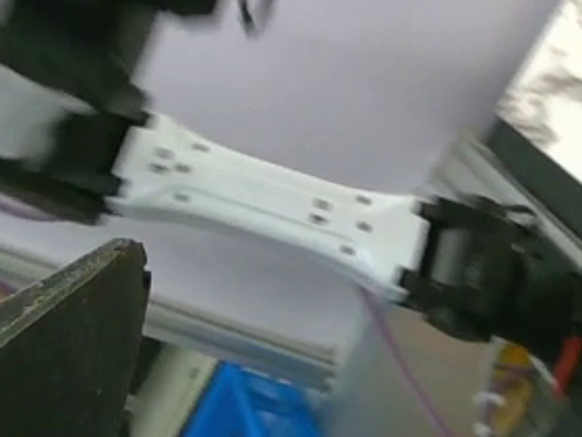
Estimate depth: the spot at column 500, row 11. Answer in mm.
I'd estimate 783 millimeters.
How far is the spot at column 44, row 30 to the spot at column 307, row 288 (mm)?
638 millimeters
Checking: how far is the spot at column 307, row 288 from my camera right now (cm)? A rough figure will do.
The camera is 89 centimeters from the spot at column 307, row 288.
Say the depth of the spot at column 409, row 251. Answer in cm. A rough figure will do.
52 centimeters, roughly.
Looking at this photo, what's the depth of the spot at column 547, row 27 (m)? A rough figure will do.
It's roughly 0.79 meters from the lens.
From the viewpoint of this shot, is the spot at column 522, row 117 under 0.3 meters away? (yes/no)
No
